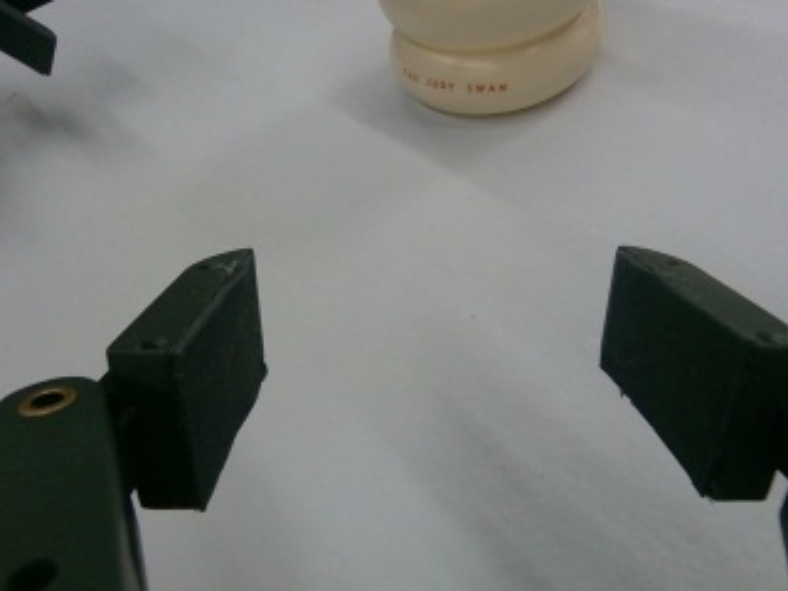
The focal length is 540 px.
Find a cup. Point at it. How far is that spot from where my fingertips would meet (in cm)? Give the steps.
Where the fingertips would meet: at (438, 326), depth: about 11.2 cm
Cup: at (496, 57), depth: about 22.7 cm
Forward = object depth - fingertip depth = 22.7 - 11.2 = 11.5 cm
Right of the fingertips: about 3.4 cm
Down from the fingertips: about -10.8 cm
Straight-line distance = sqrt(forward^2 + right^2 + down^2) = sqrt(11.5^2 + 3.4^2 + (-10.8)^2) = 16.1 cm
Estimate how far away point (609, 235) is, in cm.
19.8
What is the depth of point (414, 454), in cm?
16.1
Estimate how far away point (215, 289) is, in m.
0.09
